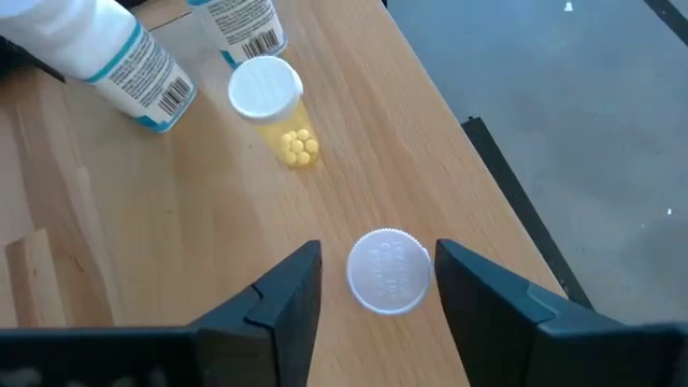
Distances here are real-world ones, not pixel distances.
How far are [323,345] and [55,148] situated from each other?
0.391 m

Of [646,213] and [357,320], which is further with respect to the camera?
[646,213]

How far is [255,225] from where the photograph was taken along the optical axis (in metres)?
0.177

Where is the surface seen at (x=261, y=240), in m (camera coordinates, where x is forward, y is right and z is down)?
(0.175, -0.044, 0.023)

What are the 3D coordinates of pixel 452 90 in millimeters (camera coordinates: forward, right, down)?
(1273, 374, -378)

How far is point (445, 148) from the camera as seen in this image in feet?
0.589

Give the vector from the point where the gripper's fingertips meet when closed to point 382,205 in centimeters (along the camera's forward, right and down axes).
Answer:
(6.5, 0.6, -1.3)

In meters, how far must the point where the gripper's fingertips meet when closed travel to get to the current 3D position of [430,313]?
0.068

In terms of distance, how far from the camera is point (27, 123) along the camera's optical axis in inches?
15.10

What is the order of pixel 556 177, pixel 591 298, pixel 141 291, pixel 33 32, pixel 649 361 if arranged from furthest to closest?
1. pixel 556 177
2. pixel 591 298
3. pixel 141 291
4. pixel 33 32
5. pixel 649 361

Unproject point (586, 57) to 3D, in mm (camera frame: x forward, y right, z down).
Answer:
(1265, 868, -501)

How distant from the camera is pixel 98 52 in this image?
0.469 ft

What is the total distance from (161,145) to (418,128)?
0.467 ft

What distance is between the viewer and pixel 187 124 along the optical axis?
0.195 m

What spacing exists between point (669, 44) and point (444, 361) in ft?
5.514

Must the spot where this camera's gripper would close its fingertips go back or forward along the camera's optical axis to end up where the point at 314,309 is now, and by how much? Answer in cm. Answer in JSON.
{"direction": "back", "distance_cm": 1.9}

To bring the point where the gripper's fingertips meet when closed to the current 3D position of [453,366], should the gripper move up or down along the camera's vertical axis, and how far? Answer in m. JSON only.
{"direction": "down", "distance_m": 0.058}

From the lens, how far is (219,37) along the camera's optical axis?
172 millimetres

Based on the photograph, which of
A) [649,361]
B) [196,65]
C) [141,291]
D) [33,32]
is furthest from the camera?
[196,65]

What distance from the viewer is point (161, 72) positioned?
172mm

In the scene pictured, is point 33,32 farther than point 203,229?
No

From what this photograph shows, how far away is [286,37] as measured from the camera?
0.205 metres

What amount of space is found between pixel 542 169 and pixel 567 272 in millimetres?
340

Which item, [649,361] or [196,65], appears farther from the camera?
[196,65]

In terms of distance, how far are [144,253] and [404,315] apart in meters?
0.135

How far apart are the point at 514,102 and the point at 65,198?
1293 mm

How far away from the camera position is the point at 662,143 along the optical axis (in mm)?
1156
